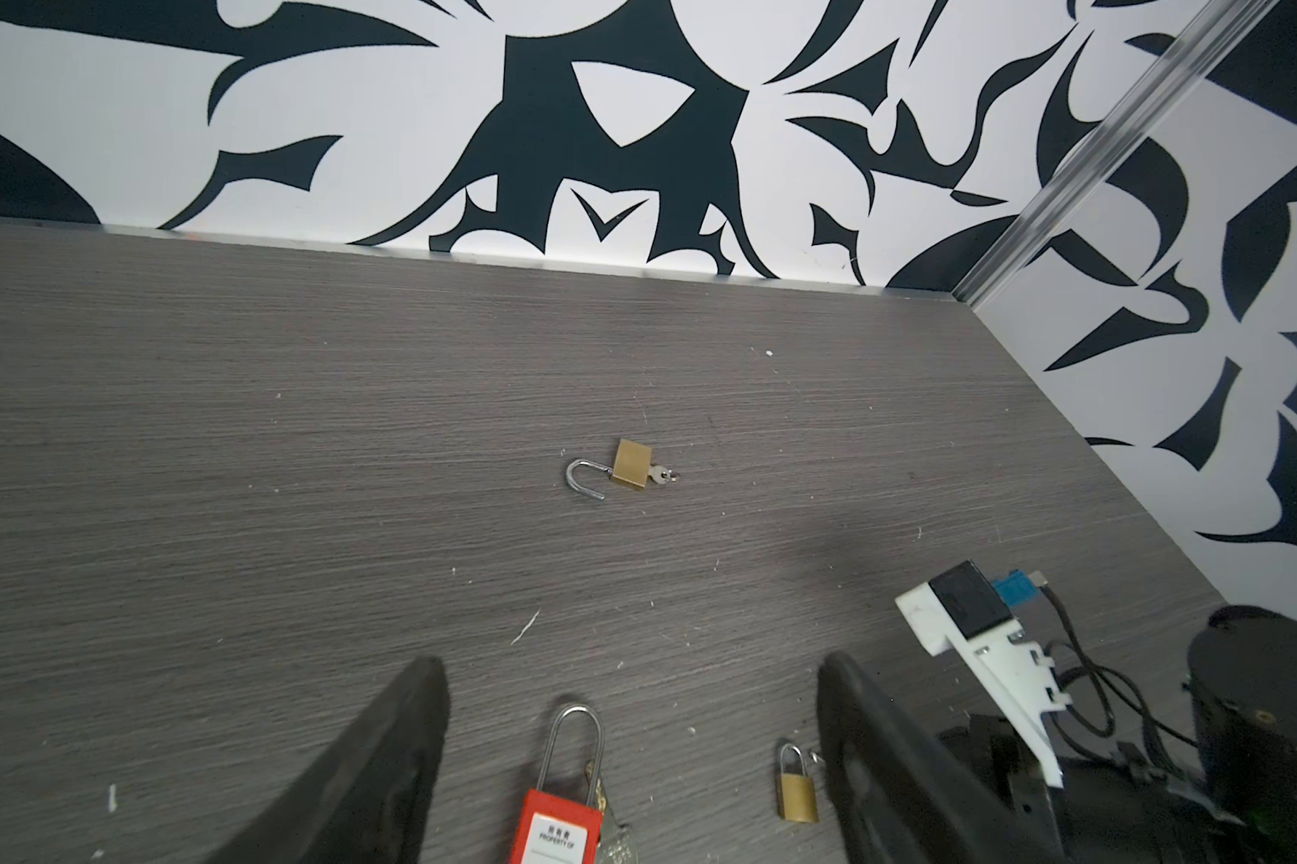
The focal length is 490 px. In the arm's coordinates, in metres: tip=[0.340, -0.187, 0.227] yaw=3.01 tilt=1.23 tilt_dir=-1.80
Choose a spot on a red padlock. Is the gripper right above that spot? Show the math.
Red padlock: pixel (558, 832)
Going straight down, the gripper lands at: (513, 816)
Error right in the image ≈ 0.020 m
Error up in the image ≈ -0.007 m
Image right, in the arm's axes = (cos(yaw), sin(yaw)) = (cos(3.01), sin(3.01)) = (-0.991, 0.131)
Image up, in the arm's axes = (-sin(yaw), cos(yaw)) = (-0.131, -0.991)
Move = error right × image right + error up × image up = 0.020 × (-0.991, 0.131) + (-0.007) × (-0.131, -0.991) = (-0.019, 0.010) m
New position = tip + move = (0.340, -0.187) + (-0.019, 0.010) = (0.321, -0.177) m
Length of the move = √((-0.019)² + 0.010²) = 0.021 m
Lined up (within 0.02 m)? 0.021 ≥ 0.02, so no
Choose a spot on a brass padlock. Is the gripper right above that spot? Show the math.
Brass padlock: pixel (795, 783)
Going straight down, the gripper lands at: (513, 816)
Error right in the image ≈ 0.155 m
Error up in the image ≈ 0.015 m
Image right, in the arm's axes = (cos(yaw), sin(yaw)) = (cos(3.01), sin(3.01)) = (-0.991, 0.131)
Image up, in the arm's axes = (-sin(yaw), cos(yaw)) = (-0.131, -0.991)
Move = error right × image right + error up × image up = 0.155 × (-0.991, 0.131) + 0.015 × (-0.131, -0.991) = (-0.156, 0.005) m
New position = tip + move = (0.340, -0.187) + (-0.156, 0.005) = (0.184, -0.182) m
Length of the move = √((-0.156)² + 0.005²) = 0.156 m
Lined up (within 0.02 m)? 0.156 ≥ 0.02, so no
